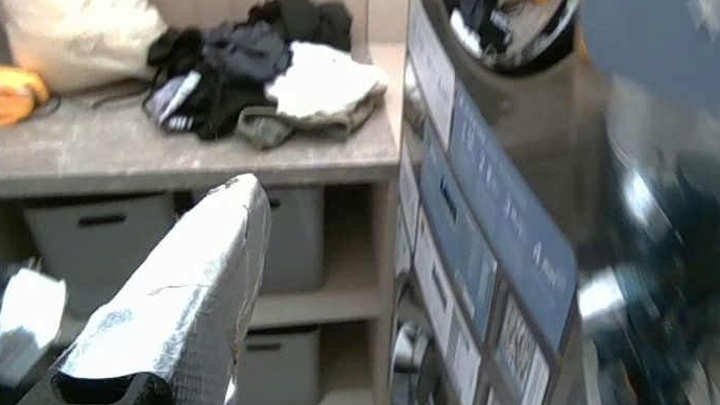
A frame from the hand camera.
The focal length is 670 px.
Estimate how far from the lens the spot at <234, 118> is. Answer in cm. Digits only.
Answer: 122.3
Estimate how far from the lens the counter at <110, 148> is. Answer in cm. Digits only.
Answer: 121.9
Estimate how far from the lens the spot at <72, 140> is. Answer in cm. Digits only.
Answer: 123.6
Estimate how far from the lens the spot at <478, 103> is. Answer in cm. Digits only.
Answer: 60.1
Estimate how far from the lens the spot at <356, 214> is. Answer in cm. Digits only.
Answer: 149.4
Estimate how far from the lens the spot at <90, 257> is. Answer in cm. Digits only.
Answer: 132.4
